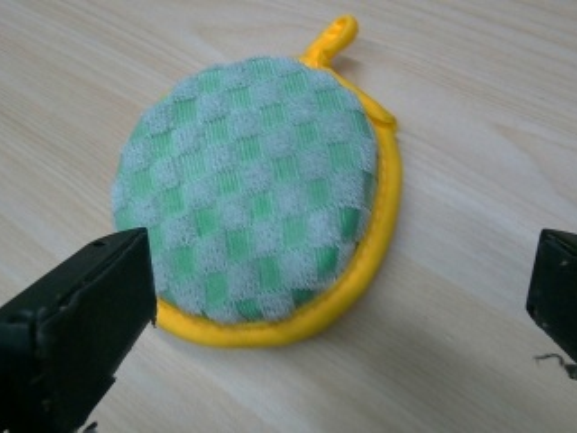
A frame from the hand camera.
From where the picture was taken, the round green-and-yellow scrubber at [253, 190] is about fourteen centimetres away.
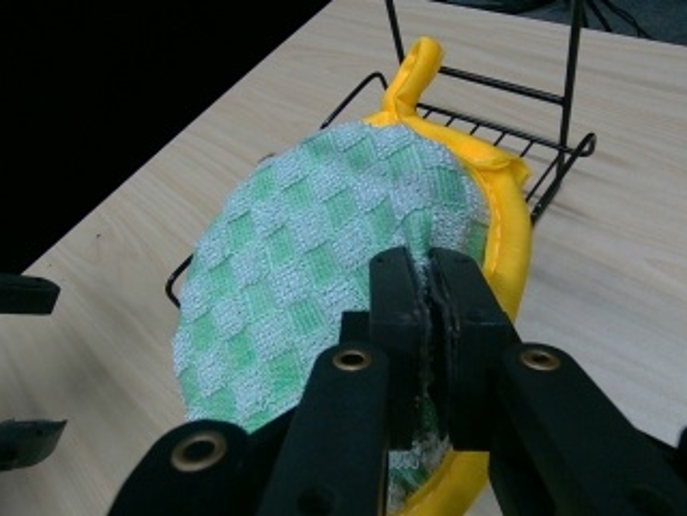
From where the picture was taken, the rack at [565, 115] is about twenty-three centimetres away.
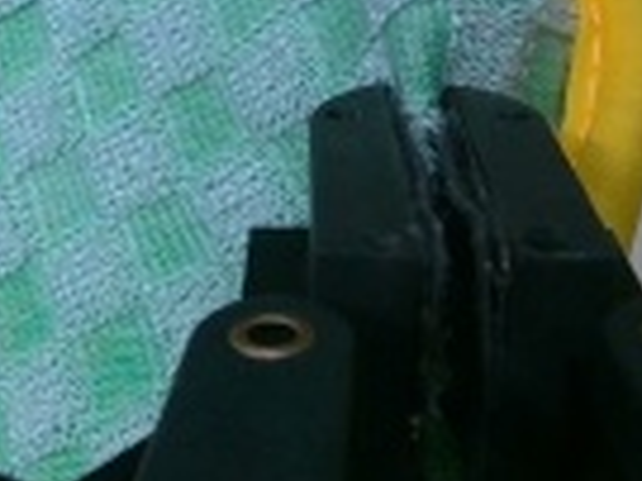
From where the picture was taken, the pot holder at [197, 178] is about twelve centimetres away.
